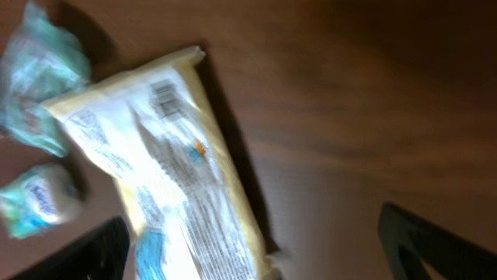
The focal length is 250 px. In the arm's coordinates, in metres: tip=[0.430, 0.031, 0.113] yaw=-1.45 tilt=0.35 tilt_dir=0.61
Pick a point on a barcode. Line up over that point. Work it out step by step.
Barcode: pixel (168, 103)
Spot straight below the gripper: (271, 162)
Error right in the picture ≈ -0.075 m
Error up in the picture ≈ 0.048 m
Picture right, in the arm's axes = (cos(yaw), sin(yaw)) = (cos(-1.45), sin(-1.45)) = (0.121, -0.993)
Picture up, in the arm's axes = (-sin(yaw), cos(yaw)) = (0.993, 0.121)
Move = error right × picture right + error up × picture up = -0.075 × (0.121, -0.993) + 0.048 × (0.993, 0.121) = (0.039, 0.080) m
New position = tip + move = (0.430, 0.031) + (0.039, 0.080) = (0.469, 0.111) m
Distance to move = √(0.039² + 0.080²) = 0.089 m
Already lined up (within 0.02 m)? 0.089 ≥ 0.02, so no
